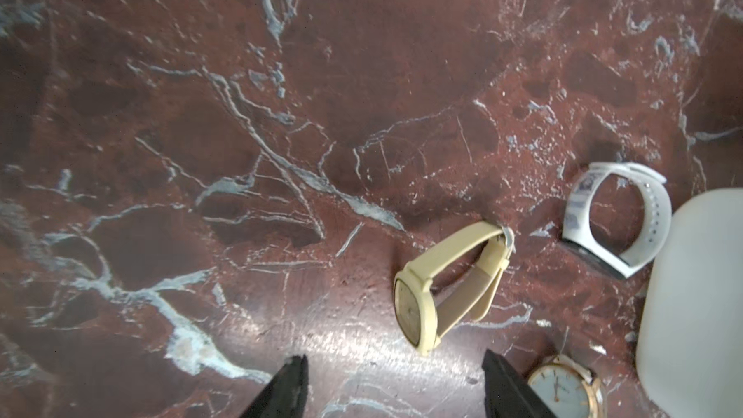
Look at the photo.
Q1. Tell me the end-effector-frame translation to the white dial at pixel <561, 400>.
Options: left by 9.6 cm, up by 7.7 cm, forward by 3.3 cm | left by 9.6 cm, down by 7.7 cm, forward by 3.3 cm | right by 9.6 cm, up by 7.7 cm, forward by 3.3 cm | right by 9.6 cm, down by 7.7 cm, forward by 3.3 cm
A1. right by 9.6 cm, down by 7.7 cm, forward by 3.3 cm

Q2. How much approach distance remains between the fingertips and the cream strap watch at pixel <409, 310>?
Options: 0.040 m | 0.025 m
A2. 0.040 m

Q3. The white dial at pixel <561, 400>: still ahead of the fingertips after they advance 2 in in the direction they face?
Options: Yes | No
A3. No

